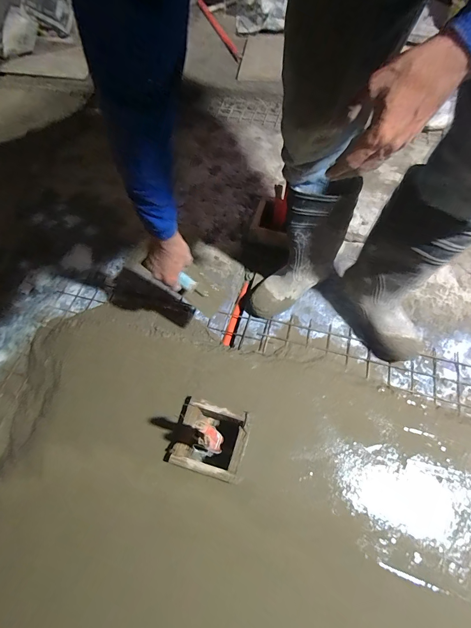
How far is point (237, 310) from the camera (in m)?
0.94
